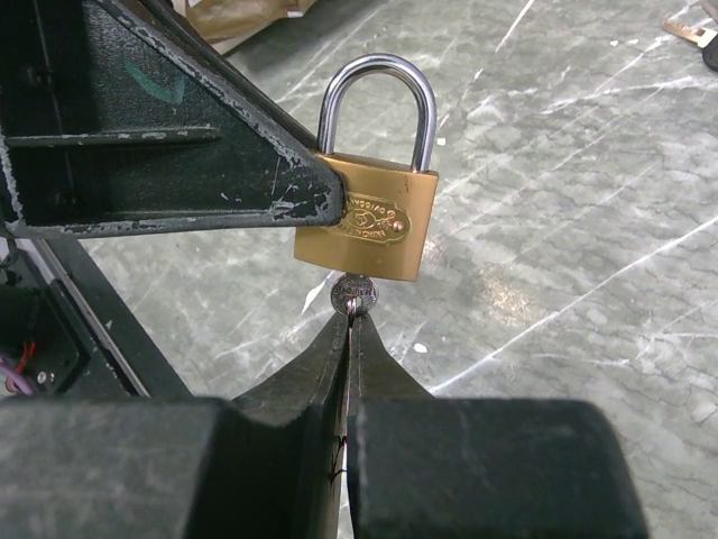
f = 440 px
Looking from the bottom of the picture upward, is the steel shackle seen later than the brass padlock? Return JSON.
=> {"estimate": "yes"}
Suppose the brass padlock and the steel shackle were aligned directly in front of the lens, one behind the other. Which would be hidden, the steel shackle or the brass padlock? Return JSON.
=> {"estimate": "the steel shackle"}
